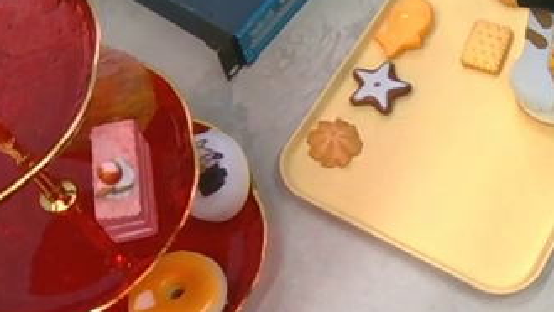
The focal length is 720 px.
[request] Does the left side of the frame lie nearer to the glazed donut seen at (x=178, y=294) than the right side does?
[reply] yes
[request] If air were blown at the glazed donut seen at (x=178, y=294) from the photo's middle outward, which way would the glazed donut seen at (x=178, y=294) be pushed, left or right?
[reply] left
